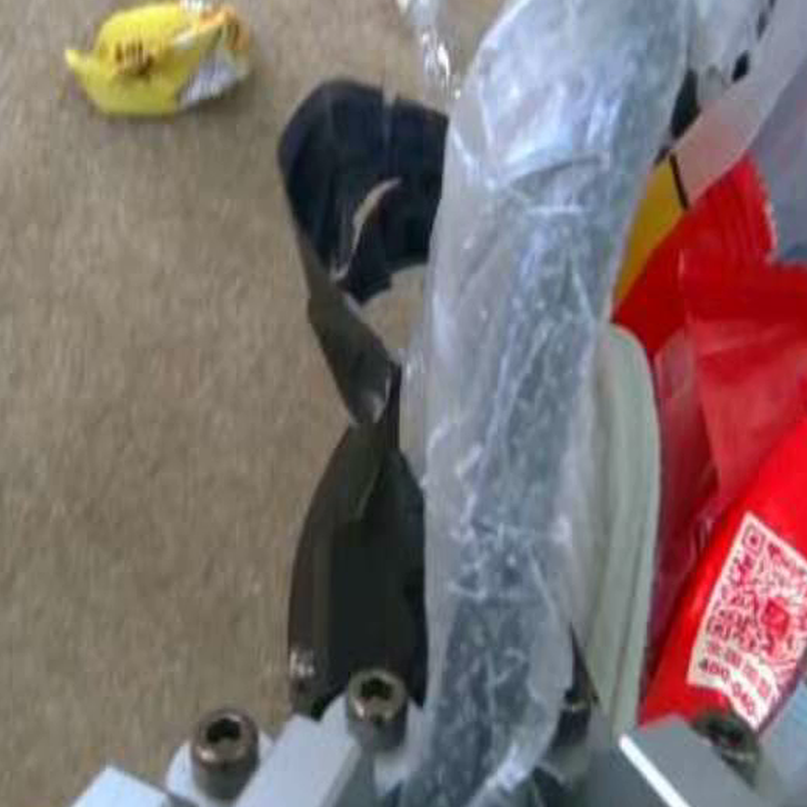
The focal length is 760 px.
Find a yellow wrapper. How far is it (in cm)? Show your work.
Location: (156, 59)
Edges: (75, 82), (247, 35)
Size in the image = sqrt((247 - 75)^2 + (82 - 35)^2) = 178 px
Real size: about 9.4 cm
Distance from the camera = focal length * real size / size in the image = 760 * 9.4 / 178 = 40.1 cm
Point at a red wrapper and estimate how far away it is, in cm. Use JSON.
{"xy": [753, 356], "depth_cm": 15.3}
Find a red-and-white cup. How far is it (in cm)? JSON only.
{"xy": [768, 588], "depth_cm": 16.1}
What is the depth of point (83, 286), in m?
0.390
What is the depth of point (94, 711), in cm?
33.0
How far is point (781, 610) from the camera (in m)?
0.160
